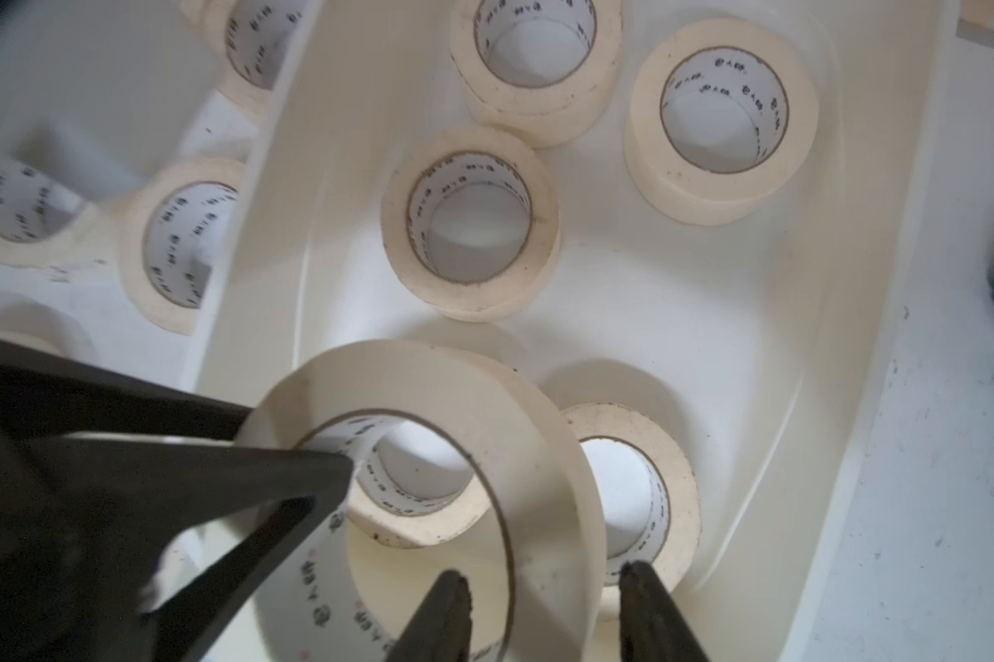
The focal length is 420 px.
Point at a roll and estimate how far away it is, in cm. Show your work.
Location: (721, 58)
Edges: (654, 50), (776, 189)
Apparent size = sqrt((776 - 654)^2 + (189 - 50)^2) = 185 px
Physical size ≈ 11.7 cm
Distance = focal length * physical size / apparent size = 420 * 11.7 / 185 = 26.6 cm
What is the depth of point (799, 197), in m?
0.299
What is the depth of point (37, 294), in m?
0.308
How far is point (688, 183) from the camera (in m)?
0.266
